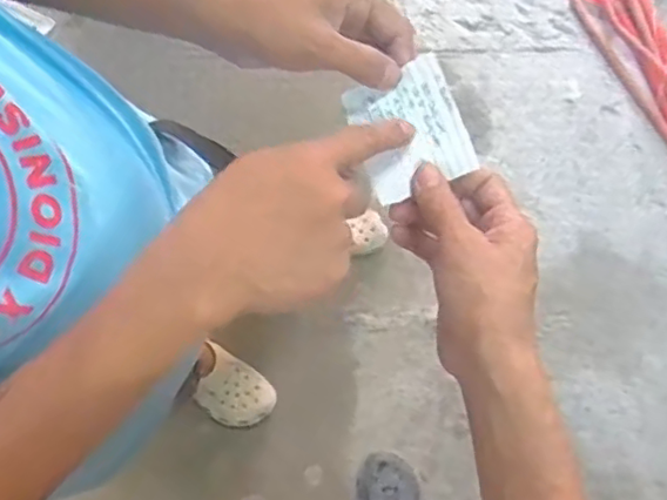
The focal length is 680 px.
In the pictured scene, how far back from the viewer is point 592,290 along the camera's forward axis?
1.575 metres

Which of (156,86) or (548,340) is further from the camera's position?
(156,86)

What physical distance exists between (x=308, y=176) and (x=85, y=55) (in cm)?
155.8

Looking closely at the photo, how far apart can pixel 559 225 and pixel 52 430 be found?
144.8 cm

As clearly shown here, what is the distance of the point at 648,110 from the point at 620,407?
73.1cm

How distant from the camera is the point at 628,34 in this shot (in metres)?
1.717

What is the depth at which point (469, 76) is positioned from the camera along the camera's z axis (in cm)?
171.6

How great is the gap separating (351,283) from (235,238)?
1181 millimetres

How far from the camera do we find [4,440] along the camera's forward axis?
1.097ft

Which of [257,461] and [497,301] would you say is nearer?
[497,301]

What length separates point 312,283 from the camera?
1.206 feet

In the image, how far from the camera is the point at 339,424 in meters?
1.446

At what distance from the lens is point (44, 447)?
1.124ft

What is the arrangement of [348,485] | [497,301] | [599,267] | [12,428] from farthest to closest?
[599,267] → [348,485] → [497,301] → [12,428]

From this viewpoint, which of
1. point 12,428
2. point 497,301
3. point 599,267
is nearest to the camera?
point 12,428

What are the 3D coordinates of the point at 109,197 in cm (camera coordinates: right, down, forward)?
(-13.5, -3.2, 41.0)

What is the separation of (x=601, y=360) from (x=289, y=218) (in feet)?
4.186

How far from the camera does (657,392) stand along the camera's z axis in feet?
5.013

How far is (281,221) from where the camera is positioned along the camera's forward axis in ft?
1.158

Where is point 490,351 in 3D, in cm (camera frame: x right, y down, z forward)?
(8.7, 5.7, 37.8)

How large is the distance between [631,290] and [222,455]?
991mm

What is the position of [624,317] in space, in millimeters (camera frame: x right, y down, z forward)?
(633, 147, 1479)

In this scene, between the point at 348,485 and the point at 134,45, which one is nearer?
the point at 348,485
